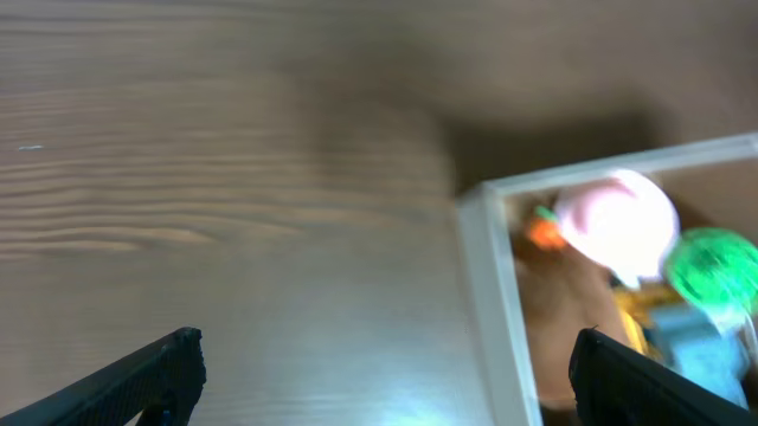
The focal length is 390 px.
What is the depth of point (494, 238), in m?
0.23
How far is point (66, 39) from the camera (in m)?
0.33
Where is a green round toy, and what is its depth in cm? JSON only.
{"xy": [712, 262], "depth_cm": 25.1}
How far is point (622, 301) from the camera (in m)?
0.28
